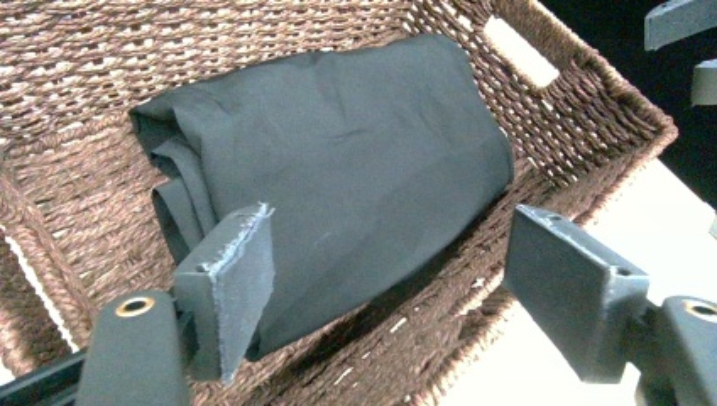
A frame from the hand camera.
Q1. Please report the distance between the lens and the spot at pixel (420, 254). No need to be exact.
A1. 252mm

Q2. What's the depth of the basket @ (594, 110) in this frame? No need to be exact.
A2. 302mm

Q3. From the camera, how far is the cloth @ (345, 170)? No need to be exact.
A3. 259mm

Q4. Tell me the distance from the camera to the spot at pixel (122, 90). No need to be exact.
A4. 253mm

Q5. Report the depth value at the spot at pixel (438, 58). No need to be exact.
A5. 309mm

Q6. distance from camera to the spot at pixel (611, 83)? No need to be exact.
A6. 283mm

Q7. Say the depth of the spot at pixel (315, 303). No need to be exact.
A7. 203mm

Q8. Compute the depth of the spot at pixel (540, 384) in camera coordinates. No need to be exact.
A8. 285mm

